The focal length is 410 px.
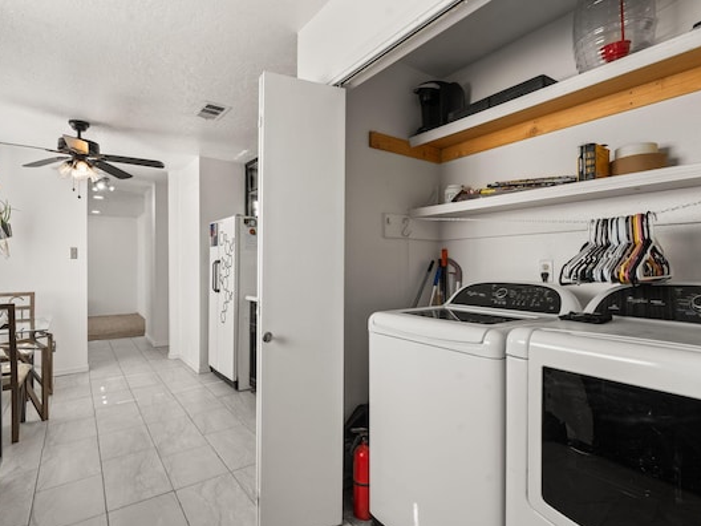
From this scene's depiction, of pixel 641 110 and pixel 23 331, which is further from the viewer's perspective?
pixel 23 331

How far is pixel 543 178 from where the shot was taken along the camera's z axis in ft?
5.99

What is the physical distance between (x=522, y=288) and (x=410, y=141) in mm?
1066

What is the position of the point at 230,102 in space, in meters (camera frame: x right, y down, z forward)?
(-0.92, -1.22, 3.13)

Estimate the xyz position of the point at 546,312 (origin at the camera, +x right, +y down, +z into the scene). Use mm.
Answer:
(810, 206, 1689)

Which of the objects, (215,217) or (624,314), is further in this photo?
(215,217)

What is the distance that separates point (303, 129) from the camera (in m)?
1.85

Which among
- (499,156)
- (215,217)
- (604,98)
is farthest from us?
(215,217)

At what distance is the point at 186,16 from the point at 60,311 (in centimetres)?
390

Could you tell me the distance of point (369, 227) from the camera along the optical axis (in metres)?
2.24

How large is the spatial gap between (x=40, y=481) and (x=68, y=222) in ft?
10.3

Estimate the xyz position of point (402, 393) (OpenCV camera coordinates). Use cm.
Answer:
(21, 53, 166)

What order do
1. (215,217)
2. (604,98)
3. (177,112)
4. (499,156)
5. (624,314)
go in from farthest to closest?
(215,217) → (177,112) → (499,156) → (604,98) → (624,314)

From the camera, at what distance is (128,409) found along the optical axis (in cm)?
350

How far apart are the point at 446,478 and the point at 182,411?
270 centimetres

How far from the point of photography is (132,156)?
4.65 metres

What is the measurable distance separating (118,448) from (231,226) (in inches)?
82.1

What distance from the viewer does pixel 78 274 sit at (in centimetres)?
465

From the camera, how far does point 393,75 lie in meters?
2.34

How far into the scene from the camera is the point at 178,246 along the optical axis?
534 centimetres

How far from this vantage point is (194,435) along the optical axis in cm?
299

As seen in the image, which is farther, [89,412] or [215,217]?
[215,217]

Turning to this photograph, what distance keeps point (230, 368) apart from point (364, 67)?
3.19m
